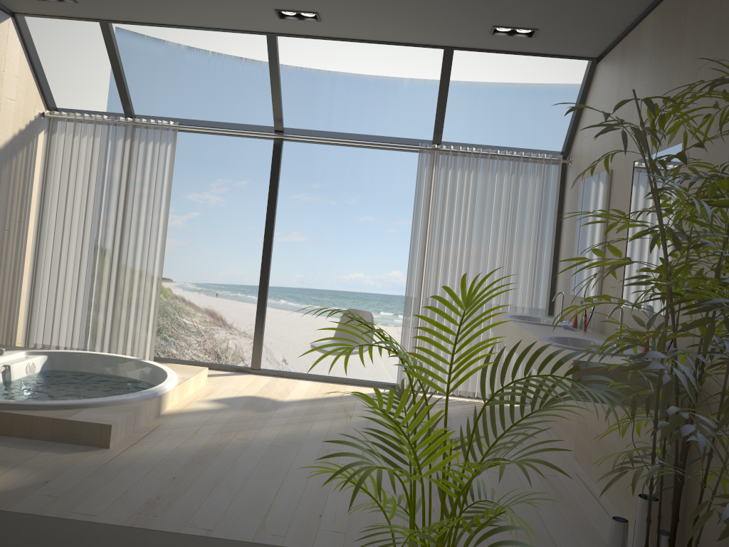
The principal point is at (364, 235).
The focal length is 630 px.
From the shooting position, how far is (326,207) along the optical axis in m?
15.7

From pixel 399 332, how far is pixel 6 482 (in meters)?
13.1

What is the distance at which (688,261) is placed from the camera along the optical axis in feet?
5.26

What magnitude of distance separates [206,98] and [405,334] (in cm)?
1141

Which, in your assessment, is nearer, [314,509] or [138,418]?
[314,509]

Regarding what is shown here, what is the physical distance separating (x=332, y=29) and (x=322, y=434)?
2847 mm

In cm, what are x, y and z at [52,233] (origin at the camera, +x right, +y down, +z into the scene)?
(-273, -2, 551)

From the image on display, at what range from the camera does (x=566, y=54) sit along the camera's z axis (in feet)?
15.4

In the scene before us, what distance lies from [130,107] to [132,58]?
9714 mm

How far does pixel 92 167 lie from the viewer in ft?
18.0

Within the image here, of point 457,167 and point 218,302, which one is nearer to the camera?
point 457,167

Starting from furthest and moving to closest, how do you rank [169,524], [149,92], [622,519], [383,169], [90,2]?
[383,169] > [149,92] > [90,2] > [622,519] > [169,524]

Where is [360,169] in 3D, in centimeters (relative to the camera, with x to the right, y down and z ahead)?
(-10, -165, 1578)

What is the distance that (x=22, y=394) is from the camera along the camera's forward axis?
4.06 m

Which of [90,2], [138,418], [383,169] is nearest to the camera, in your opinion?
[138,418]

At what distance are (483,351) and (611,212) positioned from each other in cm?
174

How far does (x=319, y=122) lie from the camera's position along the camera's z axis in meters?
15.8

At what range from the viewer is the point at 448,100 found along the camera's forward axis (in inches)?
615

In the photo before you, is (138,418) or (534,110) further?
(534,110)

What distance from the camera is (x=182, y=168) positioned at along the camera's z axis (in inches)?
586

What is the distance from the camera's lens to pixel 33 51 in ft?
17.2

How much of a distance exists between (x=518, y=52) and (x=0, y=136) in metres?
4.08

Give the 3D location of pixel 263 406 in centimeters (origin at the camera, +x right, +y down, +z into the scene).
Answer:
(-71, 120, 443)
